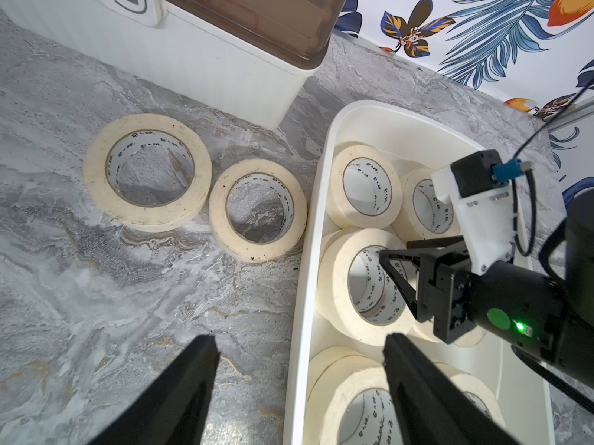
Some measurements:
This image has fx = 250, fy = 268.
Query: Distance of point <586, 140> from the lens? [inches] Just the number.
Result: 23.2
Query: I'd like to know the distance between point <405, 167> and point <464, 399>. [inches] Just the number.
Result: 15.6
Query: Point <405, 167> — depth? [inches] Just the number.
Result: 16.1
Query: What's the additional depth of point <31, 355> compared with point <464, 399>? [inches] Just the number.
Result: 6.6
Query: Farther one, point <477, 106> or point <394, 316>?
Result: point <477, 106>
